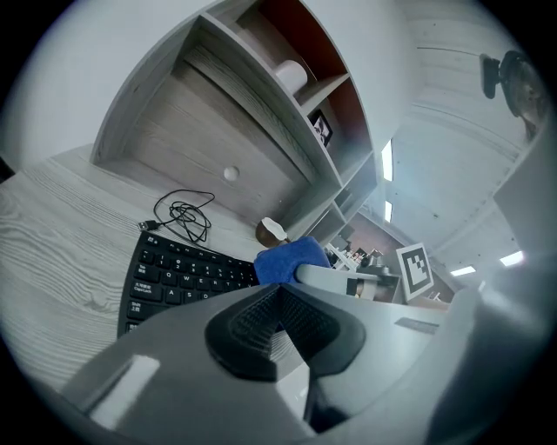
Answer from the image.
**Question:** I'd like to know the distance between the blue cloth at (291, 259) and the spot at (222, 104). (in cm) Return JSON.
**Answer:** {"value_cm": 40.8}

**Question:** How far is the spot at (363, 224) from where the picture was taken in cm? Return JSON.
**Answer:** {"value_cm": 470.6}

**Question:** How much farther from the viewer is the spot at (222, 104) than the keyboard at (178, 269) in cm? Return JSON.
**Answer:** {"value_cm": 14.1}

